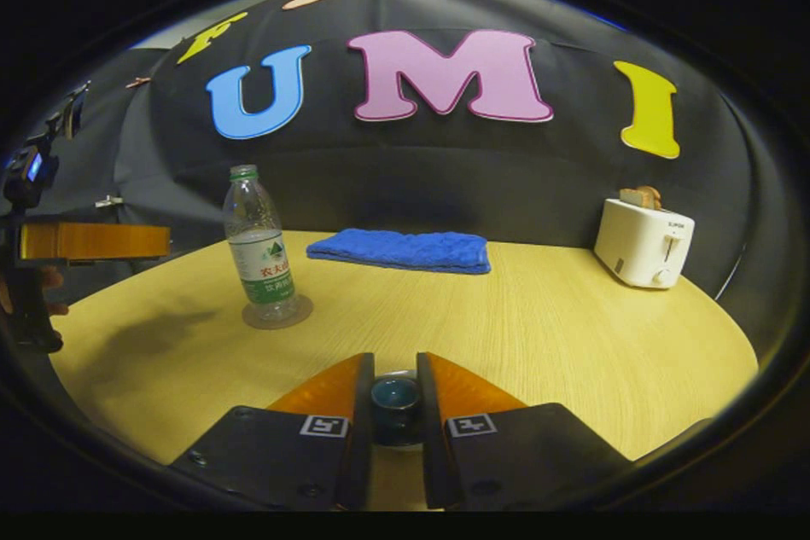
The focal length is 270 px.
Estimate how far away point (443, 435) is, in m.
0.067
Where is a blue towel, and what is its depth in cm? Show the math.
Position in the image: (402, 249)
Edges: (309, 245), (487, 254)
Size in pixels = √((487 - 309)² + (254 - 245)²) = 178 px
True size ≈ 36.5 cm
Depth = focal length · true size / size in pixels = 270 · 36.5 / 178 = 55.4 cm
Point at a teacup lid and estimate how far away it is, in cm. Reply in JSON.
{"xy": [397, 393], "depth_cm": 10.7}
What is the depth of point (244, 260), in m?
0.278
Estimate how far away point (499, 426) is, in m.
0.064
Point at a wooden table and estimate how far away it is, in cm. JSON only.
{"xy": [546, 345], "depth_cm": 26.0}
